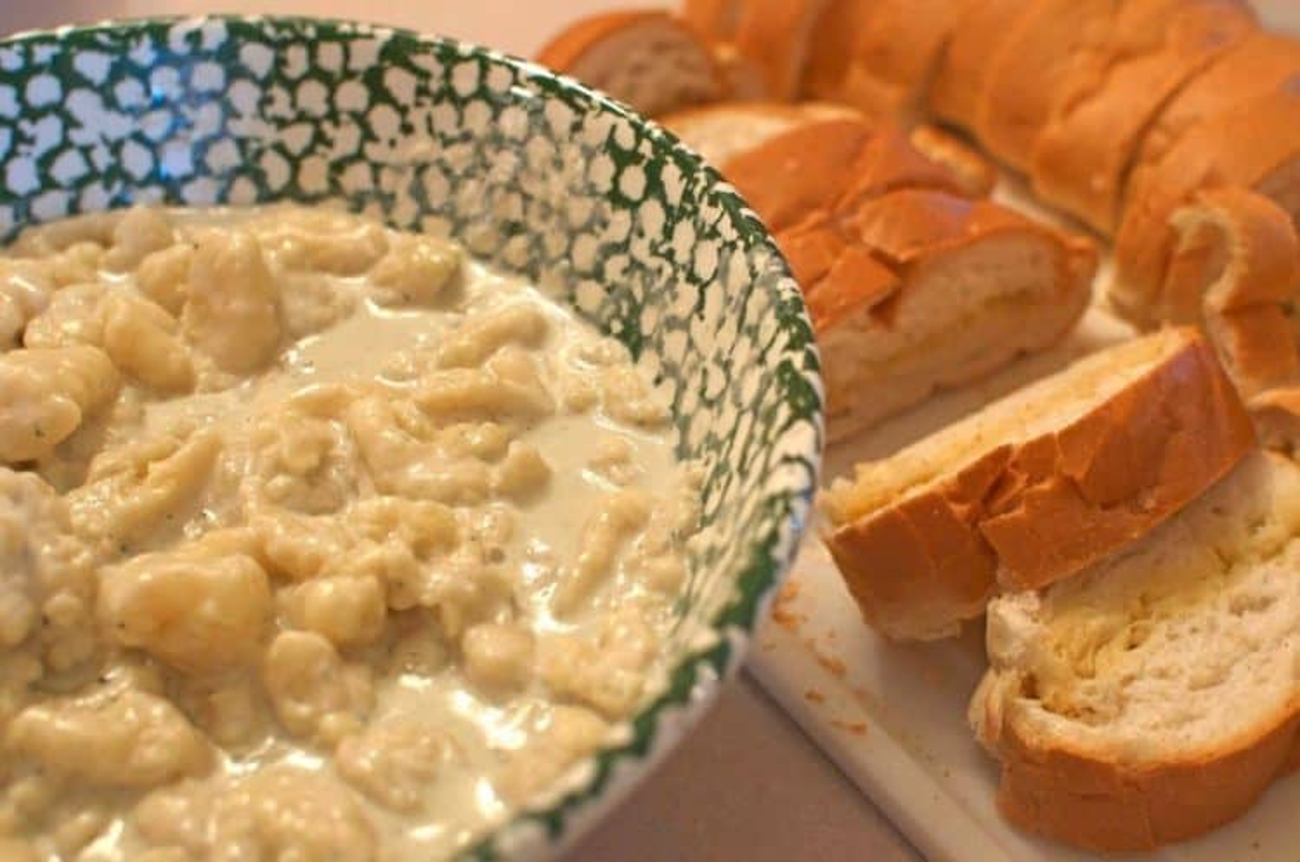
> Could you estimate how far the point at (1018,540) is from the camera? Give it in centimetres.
48.1 cm
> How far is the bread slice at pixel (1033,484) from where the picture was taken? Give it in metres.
0.486 m
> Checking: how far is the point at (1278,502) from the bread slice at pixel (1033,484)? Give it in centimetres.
6.3 cm
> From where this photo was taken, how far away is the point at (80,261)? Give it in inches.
18.2 in
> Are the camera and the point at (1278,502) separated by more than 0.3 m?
Yes
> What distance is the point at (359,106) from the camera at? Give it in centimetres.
48.5 cm
